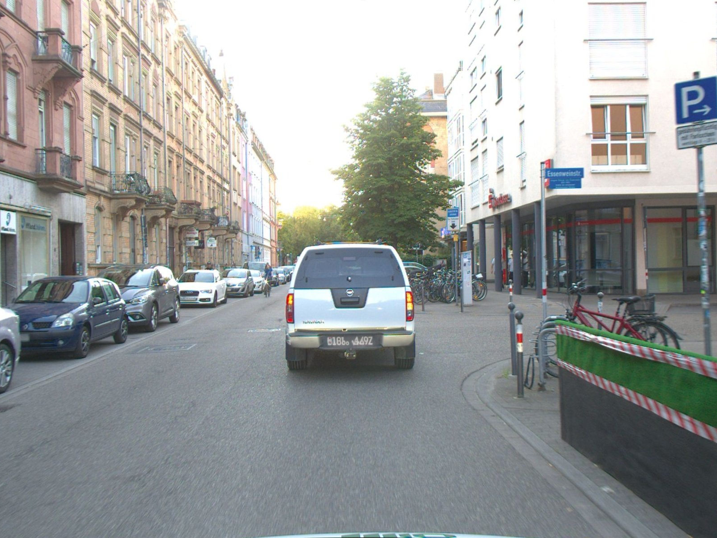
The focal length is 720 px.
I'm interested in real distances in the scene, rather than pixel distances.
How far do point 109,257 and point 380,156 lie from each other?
60.2 ft

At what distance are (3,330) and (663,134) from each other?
19.9 meters

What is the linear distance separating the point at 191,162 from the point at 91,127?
20240mm

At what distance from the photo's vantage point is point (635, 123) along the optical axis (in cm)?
2492

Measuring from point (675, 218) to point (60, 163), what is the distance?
67.6 feet

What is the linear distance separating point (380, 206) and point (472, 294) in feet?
65.5

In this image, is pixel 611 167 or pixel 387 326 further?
pixel 611 167

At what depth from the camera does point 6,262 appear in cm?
2116

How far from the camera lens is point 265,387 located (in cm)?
919

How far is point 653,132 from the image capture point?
22375 mm

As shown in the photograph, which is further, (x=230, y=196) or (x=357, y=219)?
(x=230, y=196)

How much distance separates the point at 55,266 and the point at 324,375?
55.7 feet

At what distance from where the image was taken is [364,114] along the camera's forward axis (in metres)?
44.2

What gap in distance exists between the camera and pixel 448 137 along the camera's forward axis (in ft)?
195

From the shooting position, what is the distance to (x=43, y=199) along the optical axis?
75.5ft

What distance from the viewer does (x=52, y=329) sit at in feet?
41.5

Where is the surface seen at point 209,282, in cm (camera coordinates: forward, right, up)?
(2917, -600, -50)

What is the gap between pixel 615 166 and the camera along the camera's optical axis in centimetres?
2231

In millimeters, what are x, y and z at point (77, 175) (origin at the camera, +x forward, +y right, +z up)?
(24458, -9480, 2998)

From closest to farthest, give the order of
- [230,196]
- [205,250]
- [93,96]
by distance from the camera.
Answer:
[93,96] → [205,250] → [230,196]

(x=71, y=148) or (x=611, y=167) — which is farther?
(x=71, y=148)

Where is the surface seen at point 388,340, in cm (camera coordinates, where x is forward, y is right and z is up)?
(932, 38, -87)

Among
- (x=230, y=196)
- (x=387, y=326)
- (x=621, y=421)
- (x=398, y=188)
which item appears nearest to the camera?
(x=621, y=421)
